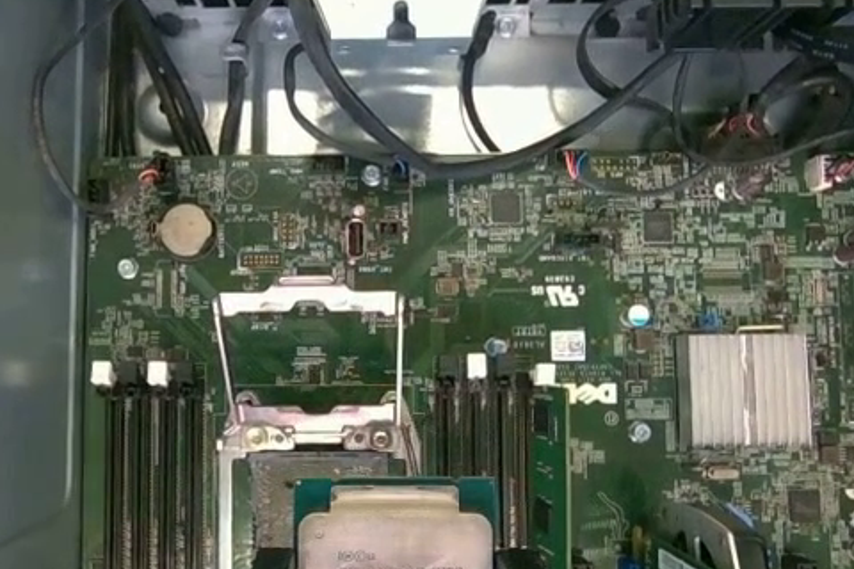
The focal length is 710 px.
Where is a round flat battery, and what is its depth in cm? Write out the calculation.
Position in the image: (184, 232)
Opposite edges: (167, 211), (207, 251)
Apparent span = √((207 − 167)² + (251 − 211)²) = 57 px
Physical span ≈ 2.2 cm
Depth = focal length × physical span ÷ apparent span = 710 × 2.2 ÷ 57 = 27.4 cm
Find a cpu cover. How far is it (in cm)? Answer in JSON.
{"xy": [310, 296], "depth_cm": 22.2}
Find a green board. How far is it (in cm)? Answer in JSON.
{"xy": [538, 276], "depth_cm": 27.0}
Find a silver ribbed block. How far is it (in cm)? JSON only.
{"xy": [749, 390], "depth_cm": 25.5}
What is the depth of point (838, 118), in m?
0.266
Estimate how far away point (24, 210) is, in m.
0.229
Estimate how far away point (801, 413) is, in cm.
25.5
